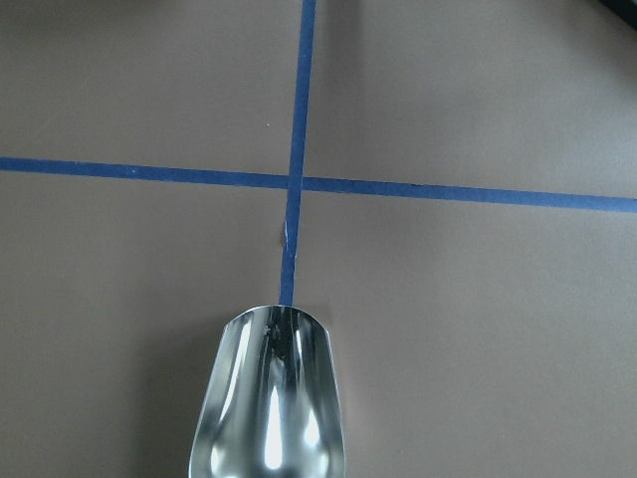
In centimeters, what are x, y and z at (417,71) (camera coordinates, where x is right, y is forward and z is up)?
(7.2, 34.1, 12.3)

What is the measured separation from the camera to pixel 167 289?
33.3 cm

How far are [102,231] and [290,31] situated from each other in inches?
7.99

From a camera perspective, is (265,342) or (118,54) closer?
(265,342)

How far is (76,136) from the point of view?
13.41 inches

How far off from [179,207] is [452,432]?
25.3 centimetres

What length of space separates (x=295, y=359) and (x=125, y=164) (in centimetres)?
18.8

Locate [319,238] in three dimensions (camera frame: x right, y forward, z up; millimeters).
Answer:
(0, 334, -1)

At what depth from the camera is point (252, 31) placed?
0.344 metres

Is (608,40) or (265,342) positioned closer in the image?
(265,342)

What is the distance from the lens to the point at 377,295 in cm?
33.1

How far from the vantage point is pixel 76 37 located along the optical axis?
34.5 cm

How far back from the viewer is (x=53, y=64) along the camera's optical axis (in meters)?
0.344

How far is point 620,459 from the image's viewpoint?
0.323 metres

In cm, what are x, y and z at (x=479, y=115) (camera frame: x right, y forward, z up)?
(11.7, 33.8, 9.0)

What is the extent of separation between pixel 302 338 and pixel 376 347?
54mm

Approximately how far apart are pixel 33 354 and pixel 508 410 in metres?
0.343

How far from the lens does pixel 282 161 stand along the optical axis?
1.108ft

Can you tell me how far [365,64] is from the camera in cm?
34.2

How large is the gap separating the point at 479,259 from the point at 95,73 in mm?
315
